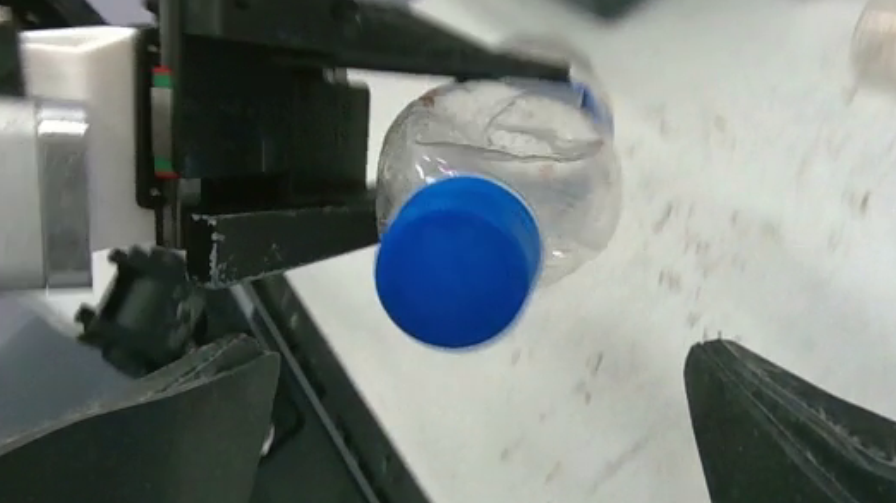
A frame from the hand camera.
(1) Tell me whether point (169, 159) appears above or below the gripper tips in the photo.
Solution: Above.
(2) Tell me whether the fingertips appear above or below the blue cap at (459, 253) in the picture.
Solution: Below.
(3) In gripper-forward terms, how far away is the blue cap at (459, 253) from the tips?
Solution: Roughly 0.7 cm.
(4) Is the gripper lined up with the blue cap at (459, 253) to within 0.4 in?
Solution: nope
